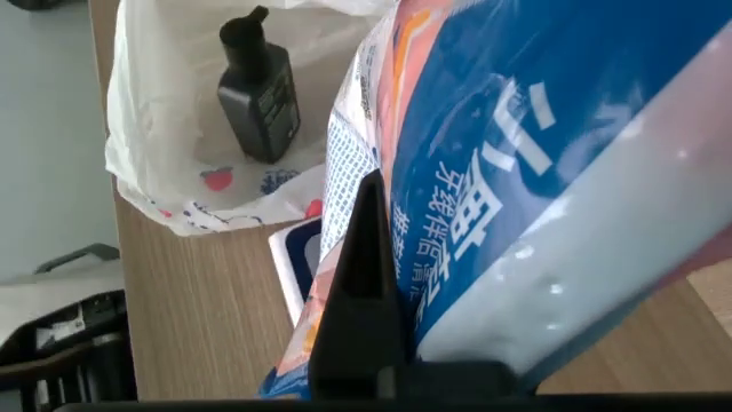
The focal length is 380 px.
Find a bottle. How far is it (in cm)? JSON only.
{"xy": [257, 97], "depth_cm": 29.2}
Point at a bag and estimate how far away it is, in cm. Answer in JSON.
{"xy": [201, 189], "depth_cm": 34.3}
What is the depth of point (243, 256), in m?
0.334
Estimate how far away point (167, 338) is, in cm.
30.3
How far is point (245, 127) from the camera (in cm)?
31.9
